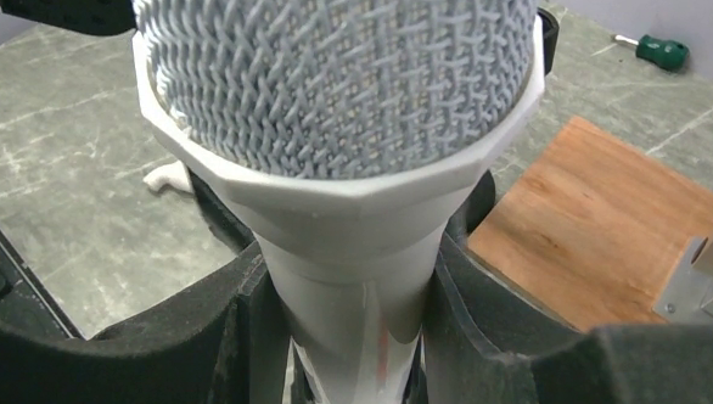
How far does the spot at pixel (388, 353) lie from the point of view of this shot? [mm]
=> 121 millimeters.
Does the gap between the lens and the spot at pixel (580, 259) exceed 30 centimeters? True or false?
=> True.
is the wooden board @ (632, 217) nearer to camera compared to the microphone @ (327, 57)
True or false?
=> False.
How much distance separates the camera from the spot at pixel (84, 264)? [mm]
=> 543 millimeters.
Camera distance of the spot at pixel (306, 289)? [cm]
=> 10 centimeters.
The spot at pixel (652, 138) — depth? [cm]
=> 59 centimeters.
